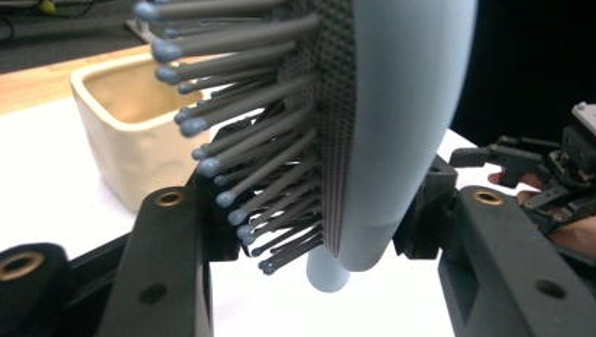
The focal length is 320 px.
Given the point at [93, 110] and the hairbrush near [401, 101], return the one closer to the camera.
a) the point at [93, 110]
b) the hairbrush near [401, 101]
b)
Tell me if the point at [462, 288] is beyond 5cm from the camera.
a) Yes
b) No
a)
